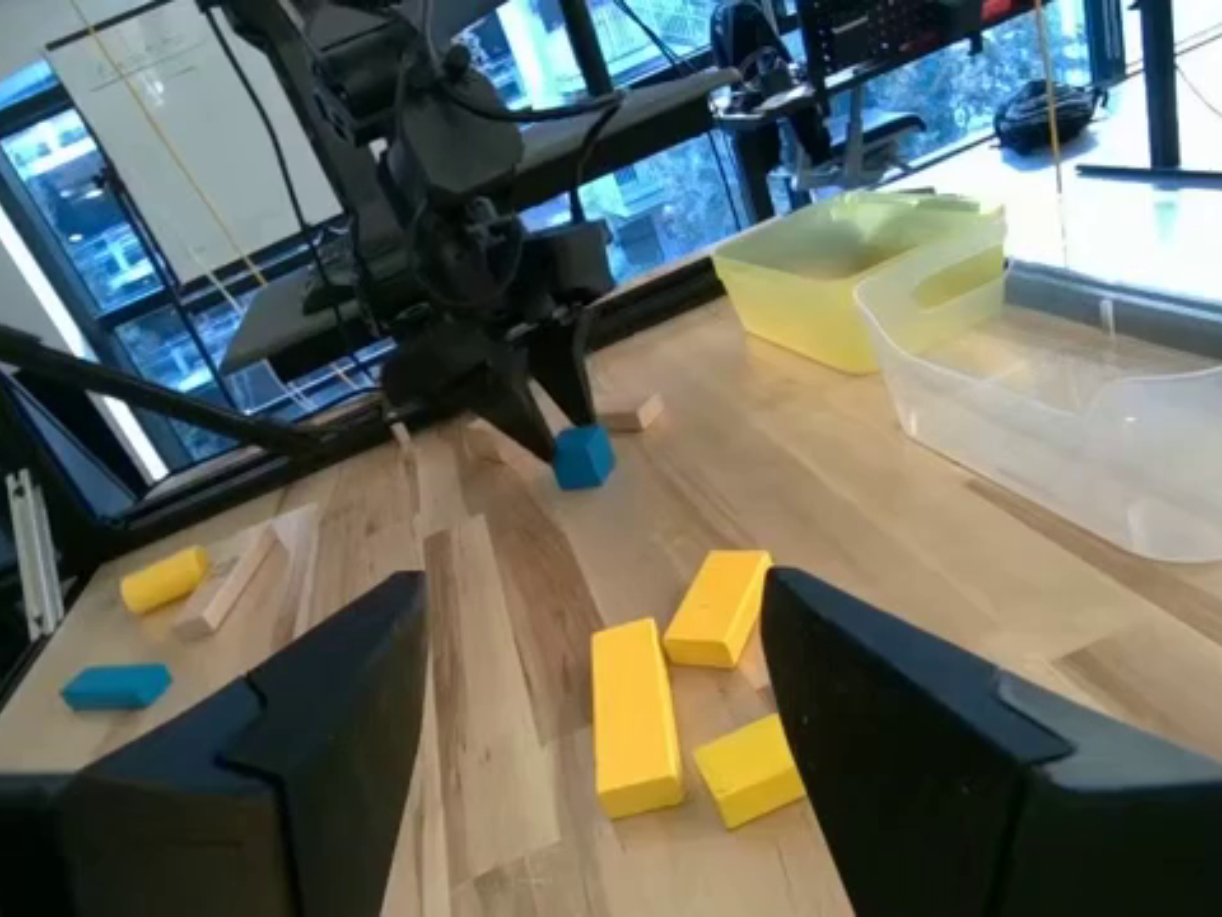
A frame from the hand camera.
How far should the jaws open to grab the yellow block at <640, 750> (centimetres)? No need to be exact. 3
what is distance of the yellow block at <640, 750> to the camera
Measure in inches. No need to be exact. 12
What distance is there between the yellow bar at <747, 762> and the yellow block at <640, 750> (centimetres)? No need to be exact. 4
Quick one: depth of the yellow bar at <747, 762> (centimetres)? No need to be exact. 27
